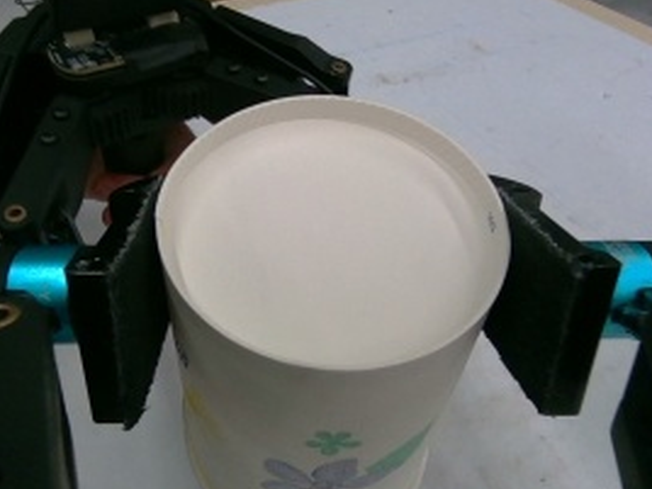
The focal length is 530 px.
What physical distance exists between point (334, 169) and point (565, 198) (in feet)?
0.859

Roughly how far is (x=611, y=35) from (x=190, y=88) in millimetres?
441

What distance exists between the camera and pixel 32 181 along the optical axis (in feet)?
0.412

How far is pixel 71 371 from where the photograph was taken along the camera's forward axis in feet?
0.751

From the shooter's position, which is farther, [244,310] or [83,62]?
[83,62]

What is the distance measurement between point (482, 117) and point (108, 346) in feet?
1.148

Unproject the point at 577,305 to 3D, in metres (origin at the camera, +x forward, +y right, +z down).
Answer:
(0.077, 0.035, 0.008)

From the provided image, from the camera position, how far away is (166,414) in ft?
0.707

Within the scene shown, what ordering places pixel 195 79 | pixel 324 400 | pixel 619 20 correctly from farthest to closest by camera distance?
pixel 619 20
pixel 195 79
pixel 324 400

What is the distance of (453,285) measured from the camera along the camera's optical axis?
84 millimetres

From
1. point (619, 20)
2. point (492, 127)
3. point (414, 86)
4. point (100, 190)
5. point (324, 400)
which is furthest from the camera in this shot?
point (619, 20)

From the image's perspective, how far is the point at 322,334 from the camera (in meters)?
0.077

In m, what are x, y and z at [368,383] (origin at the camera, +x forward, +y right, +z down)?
(0.073, 0.006, 0.019)

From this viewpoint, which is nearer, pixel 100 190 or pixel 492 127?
pixel 100 190

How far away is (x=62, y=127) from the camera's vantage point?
5.44 inches

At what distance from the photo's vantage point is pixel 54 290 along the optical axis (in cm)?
7.2

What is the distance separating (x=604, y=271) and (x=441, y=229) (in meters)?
0.024

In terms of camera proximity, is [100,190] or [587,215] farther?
[587,215]

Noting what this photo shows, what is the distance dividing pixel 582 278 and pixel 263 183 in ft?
0.167

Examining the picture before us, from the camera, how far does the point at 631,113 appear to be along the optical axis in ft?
1.259

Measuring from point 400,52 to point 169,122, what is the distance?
0.320 m

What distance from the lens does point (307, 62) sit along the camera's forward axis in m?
0.173

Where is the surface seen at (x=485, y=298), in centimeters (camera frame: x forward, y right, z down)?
(8.2, 2.4, 0.8)
